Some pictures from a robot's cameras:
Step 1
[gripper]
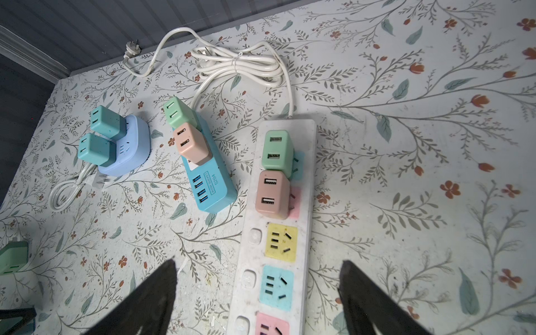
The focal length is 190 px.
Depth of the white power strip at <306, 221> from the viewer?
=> Looking through the camera, the white power strip at <306, 221> is about 20.6 centimeters away.
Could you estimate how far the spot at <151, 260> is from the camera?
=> The range from the camera to the spot at <151, 260> is 28.8 centimeters.
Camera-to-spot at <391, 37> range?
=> Seen from the camera, the spot at <391, 37> lies at a depth of 27.1 centimeters.
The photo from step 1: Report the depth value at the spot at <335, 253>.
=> From the lens, the spot at <335, 253> is about 21.4 centimeters away.
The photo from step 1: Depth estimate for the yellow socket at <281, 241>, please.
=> From the lens, the yellow socket at <281, 241> is about 20.8 centimeters away.
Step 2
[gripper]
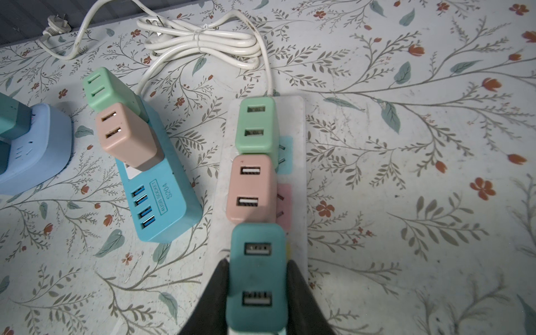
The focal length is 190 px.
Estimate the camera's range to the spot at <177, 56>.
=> The spot at <177, 56> appears at a camera distance of 26.3 centimeters.
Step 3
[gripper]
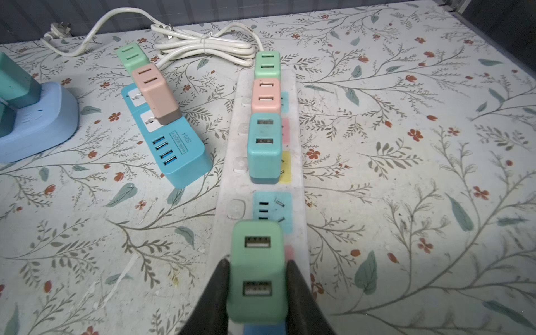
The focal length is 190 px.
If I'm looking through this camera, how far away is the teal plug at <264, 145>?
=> Along the camera's viewing axis, the teal plug at <264, 145> is 13.7 centimeters out.
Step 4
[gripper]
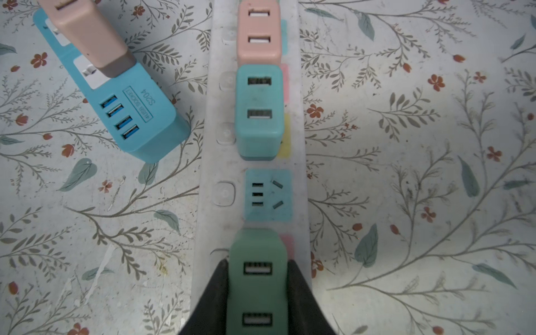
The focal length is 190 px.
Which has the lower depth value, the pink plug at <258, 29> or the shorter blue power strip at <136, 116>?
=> Out of the pink plug at <258, 29> and the shorter blue power strip at <136, 116>, closest to the camera is the pink plug.
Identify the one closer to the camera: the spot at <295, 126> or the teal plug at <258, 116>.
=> Of the spot at <295, 126> and the teal plug at <258, 116>, the shallower in depth is the teal plug at <258, 116>.
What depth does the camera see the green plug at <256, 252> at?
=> The range from the camera to the green plug at <256, 252> is 8.1 centimeters.
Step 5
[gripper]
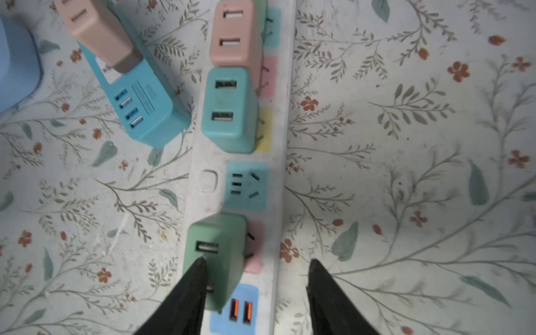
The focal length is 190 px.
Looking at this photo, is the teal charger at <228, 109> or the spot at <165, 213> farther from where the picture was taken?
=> Checking the teal charger at <228, 109> against the spot at <165, 213>, the farther from the camera turns out to be the spot at <165, 213>.
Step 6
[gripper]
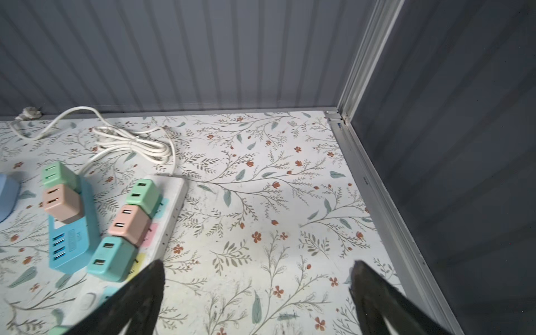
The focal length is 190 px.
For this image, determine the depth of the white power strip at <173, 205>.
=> From the lens, the white power strip at <173, 205> is about 31.7 centimeters away.
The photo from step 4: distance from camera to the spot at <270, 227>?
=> The spot at <270, 227> sits 12.8 centimeters from the camera.
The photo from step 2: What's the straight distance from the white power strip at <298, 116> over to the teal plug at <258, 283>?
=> The white power strip at <298, 116> and the teal plug at <258, 283> are 13.6 centimeters apart.
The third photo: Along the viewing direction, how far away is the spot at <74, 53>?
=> Measured from the camera, the spot at <74, 53> is 34.5 centimeters away.
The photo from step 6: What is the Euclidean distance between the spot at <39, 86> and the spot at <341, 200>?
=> Taking depth into account, the spot at <39, 86> and the spot at <341, 200> are 76.9 centimeters apart.
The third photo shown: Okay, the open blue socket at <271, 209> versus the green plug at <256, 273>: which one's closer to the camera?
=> In the depth comparison of the open blue socket at <271, 209> and the green plug at <256, 273>, the closer one is the green plug.
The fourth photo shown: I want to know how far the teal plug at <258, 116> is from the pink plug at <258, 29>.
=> The 3D distance between the teal plug at <258, 116> and the pink plug at <258, 29> comes to 5.0 centimeters.
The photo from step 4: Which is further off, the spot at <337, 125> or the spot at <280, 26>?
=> As for the spot at <337, 125> and the spot at <280, 26>, the farther away is the spot at <337, 125>.
